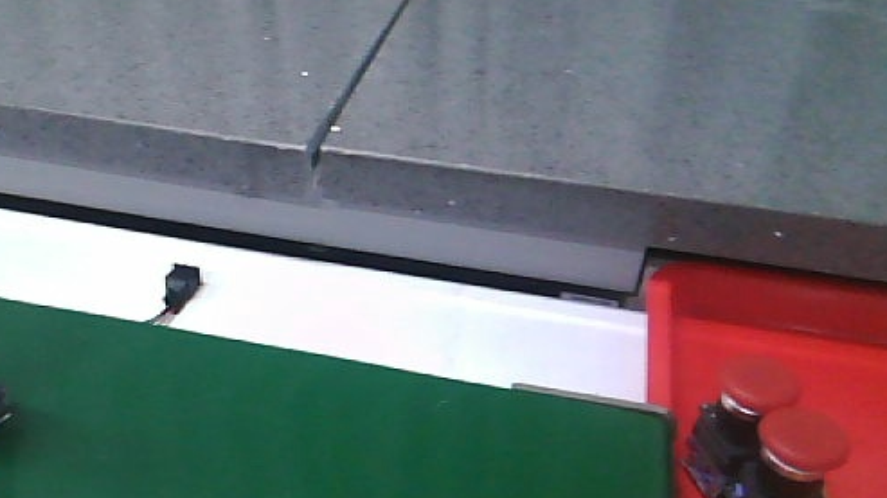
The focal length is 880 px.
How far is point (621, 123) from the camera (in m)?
0.602
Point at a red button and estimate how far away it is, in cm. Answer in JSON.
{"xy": [808, 444], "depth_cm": 40.2}
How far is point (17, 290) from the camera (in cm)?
63.0
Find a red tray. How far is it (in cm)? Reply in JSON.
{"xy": [832, 331], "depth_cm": 56.8}
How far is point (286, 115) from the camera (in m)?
0.613
